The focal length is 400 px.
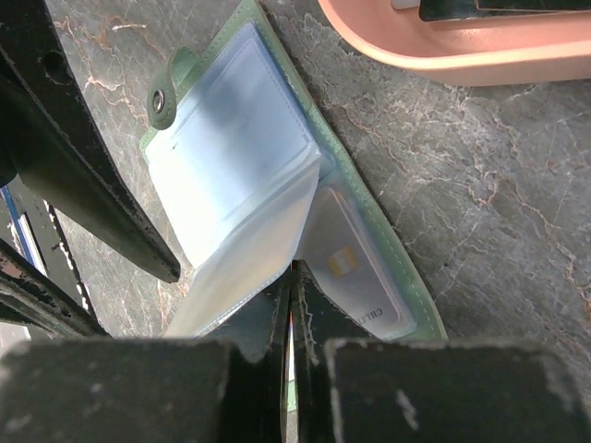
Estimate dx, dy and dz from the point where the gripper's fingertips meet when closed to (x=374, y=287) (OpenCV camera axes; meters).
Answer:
(0.030, 0.006, -0.008)

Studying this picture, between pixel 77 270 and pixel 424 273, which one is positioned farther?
pixel 77 270

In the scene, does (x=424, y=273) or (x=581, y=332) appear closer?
(x=581, y=332)

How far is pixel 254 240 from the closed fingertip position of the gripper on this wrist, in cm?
2.2

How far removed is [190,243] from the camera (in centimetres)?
19.6

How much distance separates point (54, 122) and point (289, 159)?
0.261ft

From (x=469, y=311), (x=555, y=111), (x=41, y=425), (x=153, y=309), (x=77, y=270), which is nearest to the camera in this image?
(x=41, y=425)

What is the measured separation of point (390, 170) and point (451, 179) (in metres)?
0.02

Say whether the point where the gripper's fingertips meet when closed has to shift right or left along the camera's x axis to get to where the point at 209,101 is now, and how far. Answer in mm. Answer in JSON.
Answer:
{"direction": "left", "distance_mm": 37}

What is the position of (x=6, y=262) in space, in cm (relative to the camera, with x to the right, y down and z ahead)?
(-7.8, 1.1, 10.7)

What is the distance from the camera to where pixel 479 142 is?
4.84 inches

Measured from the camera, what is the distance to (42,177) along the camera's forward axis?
0.464ft

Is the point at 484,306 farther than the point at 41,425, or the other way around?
the point at 484,306

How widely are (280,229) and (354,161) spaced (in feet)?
0.12

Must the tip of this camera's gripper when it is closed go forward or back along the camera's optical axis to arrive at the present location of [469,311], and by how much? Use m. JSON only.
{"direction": "back", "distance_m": 0.019}

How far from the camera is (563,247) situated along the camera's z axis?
0.11 metres

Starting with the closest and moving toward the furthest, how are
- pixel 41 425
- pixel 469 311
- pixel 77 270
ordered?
pixel 41 425
pixel 469 311
pixel 77 270

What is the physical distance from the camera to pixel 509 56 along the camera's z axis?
3.08 inches

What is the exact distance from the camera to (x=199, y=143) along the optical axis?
186 millimetres

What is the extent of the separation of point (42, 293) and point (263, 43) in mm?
118

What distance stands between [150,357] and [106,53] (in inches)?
10.05

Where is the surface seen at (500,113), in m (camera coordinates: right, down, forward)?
(0.061, -0.032, 0.119)

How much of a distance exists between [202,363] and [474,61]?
0.08m

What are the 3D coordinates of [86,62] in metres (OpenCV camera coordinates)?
(-0.133, -0.101, 0.253)

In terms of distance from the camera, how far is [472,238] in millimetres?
128

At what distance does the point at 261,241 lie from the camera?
15.8cm

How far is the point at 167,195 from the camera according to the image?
0.21 metres
